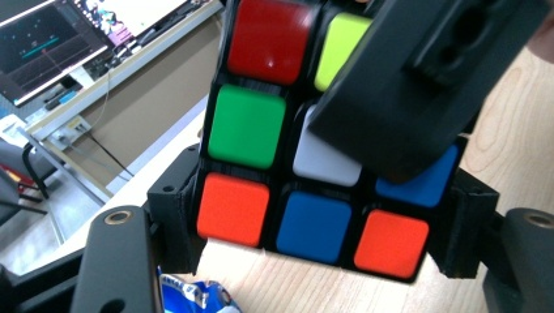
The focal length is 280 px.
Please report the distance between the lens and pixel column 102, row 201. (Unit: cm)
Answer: 151 cm.
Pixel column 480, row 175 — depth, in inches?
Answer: 8 in.
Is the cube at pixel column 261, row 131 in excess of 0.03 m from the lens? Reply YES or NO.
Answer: YES.
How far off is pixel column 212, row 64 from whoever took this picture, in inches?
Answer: 70 in.
